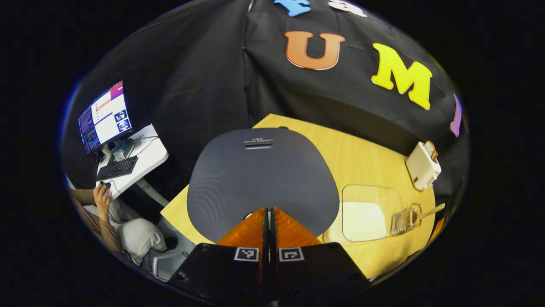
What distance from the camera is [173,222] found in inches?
9.67

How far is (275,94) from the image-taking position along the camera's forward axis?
699mm

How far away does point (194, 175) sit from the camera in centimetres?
17.7

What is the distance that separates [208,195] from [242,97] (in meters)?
0.816

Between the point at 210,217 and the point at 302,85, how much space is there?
0.695 meters

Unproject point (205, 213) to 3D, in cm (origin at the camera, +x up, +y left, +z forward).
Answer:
(-8.1, 7.9, 13.6)

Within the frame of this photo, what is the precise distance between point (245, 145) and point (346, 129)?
60.7 cm

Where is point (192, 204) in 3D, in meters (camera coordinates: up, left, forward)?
(-0.072, 0.101, 0.142)

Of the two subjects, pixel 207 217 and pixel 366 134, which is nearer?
pixel 207 217

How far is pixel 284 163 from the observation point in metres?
0.208

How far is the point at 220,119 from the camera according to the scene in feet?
2.742

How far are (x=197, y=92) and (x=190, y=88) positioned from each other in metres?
0.056

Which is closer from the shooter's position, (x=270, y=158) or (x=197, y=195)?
(x=197, y=195)

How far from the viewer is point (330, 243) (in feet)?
0.201

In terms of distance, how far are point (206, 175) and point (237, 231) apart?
120 mm

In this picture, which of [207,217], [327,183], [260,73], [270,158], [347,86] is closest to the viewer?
[207,217]

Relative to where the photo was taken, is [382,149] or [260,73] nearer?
[382,149]

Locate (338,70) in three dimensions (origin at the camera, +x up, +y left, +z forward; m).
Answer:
(0.432, -0.303, 0.441)

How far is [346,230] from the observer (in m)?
0.268

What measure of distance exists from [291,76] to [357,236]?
0.787 m

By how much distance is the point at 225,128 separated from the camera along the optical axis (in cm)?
89.6

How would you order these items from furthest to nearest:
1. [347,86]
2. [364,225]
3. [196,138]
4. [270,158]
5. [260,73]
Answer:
1. [196,138]
2. [260,73]
3. [347,86]
4. [364,225]
5. [270,158]

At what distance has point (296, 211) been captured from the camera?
0.487 ft
